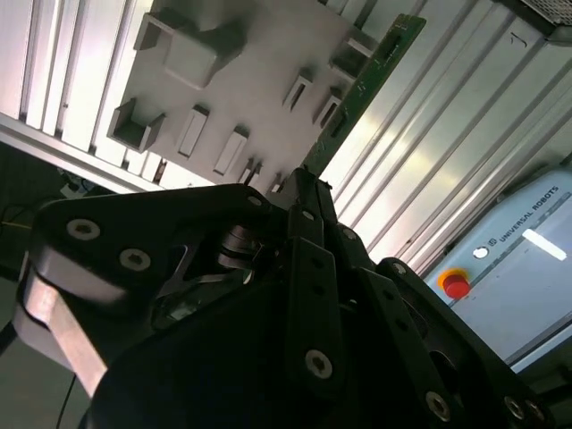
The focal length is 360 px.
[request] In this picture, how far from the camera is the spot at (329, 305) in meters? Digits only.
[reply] 0.083
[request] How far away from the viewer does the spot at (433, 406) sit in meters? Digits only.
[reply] 0.066
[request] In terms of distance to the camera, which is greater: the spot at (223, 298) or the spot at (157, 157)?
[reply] spot at (157, 157)
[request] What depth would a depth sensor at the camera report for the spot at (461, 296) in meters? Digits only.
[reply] 0.428
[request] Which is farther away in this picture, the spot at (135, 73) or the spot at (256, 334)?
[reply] spot at (135, 73)
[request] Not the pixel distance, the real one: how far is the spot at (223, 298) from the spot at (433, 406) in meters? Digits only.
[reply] 0.047
